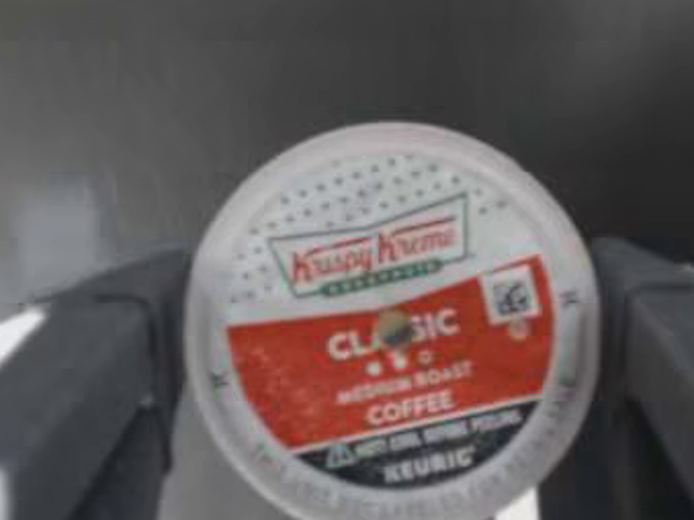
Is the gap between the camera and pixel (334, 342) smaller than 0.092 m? No
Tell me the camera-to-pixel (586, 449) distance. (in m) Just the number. 0.282
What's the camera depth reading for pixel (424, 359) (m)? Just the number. 0.120
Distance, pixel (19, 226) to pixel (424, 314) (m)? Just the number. 0.221
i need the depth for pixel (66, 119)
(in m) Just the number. 0.332
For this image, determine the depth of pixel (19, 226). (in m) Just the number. 0.322
